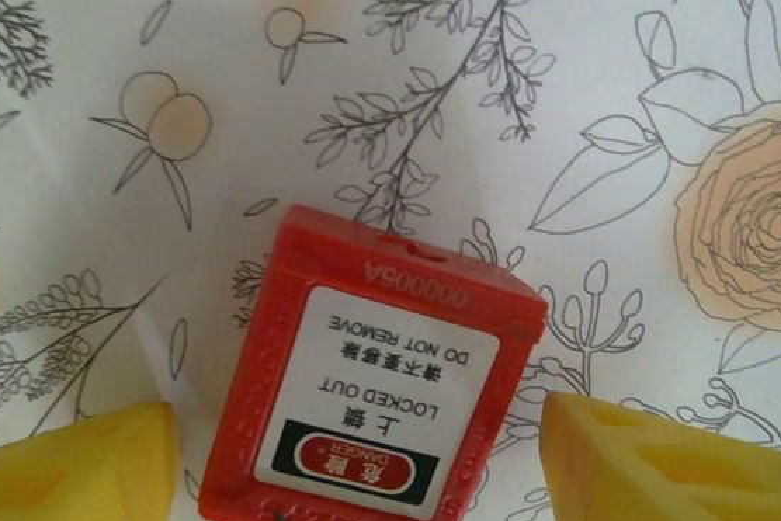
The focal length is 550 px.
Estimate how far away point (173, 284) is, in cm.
9.1
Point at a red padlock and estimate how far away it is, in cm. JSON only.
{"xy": [388, 346], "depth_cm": 7.4}
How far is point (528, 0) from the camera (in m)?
0.086
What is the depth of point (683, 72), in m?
0.089
